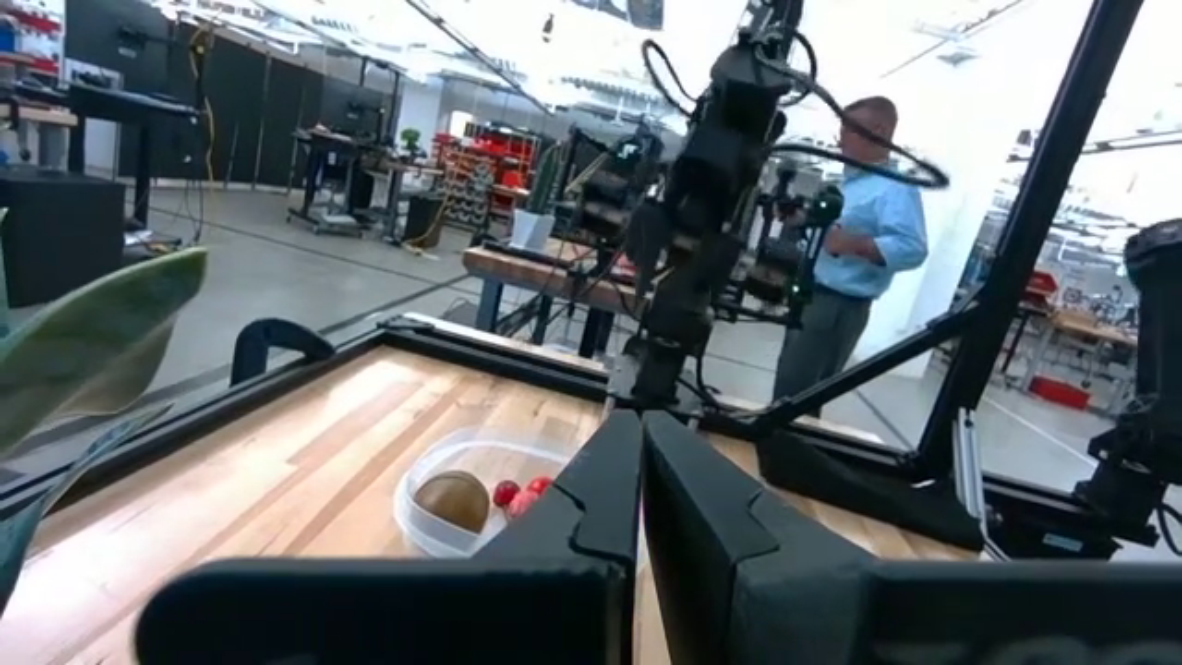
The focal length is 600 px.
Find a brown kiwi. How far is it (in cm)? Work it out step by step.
Position in the image: (453, 495)
Endpoints: (426, 480), (486, 513)
Apparent size = sqrt((486 - 426)^2 + (513 - 480)^2) = 68 px
Actual size ≈ 4.7 cm
Distance from the camera = focal length * actual size / apparent size = 600 * 4.7 / 68 = 41.5 cm
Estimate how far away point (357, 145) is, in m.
4.83
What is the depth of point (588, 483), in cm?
7.5
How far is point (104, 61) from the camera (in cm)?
333.6
